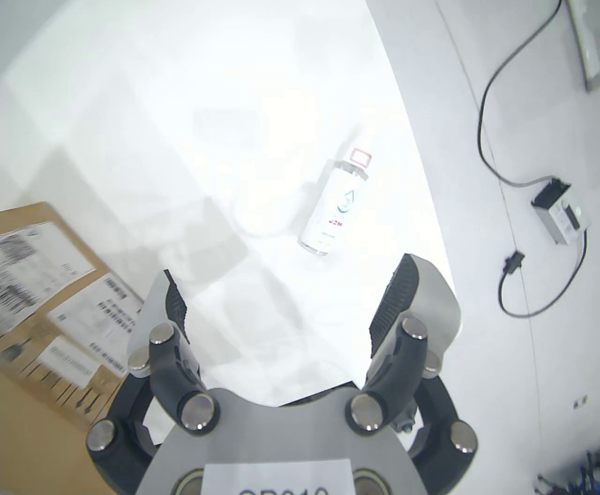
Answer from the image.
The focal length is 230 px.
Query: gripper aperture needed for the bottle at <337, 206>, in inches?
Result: About 1.5 in.
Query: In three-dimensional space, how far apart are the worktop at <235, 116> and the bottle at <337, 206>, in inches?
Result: ~5.5 in
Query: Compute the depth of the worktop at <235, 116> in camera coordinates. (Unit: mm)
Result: I'd say 231 mm.
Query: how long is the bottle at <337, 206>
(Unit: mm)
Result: It's about 113 mm long.
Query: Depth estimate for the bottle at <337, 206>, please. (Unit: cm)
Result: Maybe 23.0 cm.
